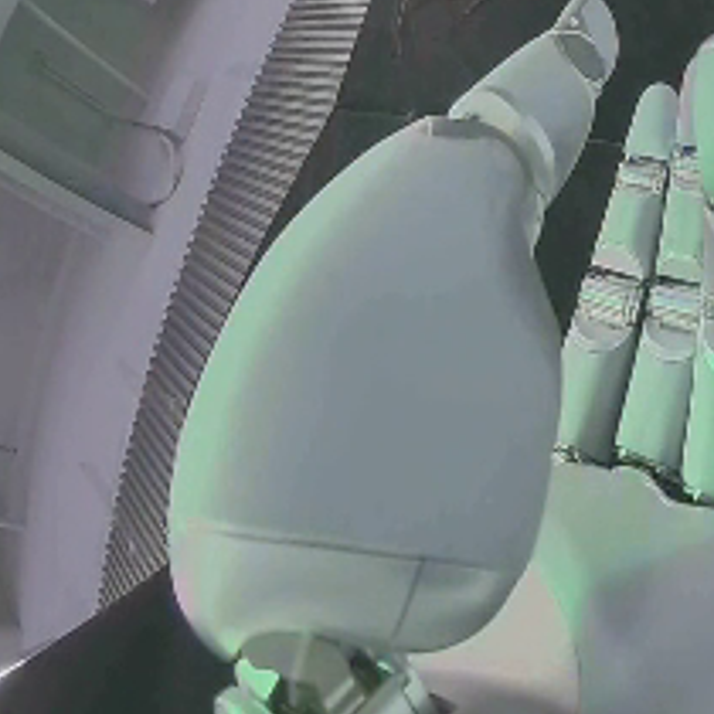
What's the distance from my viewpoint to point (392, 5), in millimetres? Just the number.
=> 970
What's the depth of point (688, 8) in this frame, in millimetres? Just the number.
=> 536
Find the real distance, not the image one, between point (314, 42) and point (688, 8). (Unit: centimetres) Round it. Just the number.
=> 94
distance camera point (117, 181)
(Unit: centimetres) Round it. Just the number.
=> 155
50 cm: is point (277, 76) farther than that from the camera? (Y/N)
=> Y
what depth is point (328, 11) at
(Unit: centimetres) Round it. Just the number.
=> 113
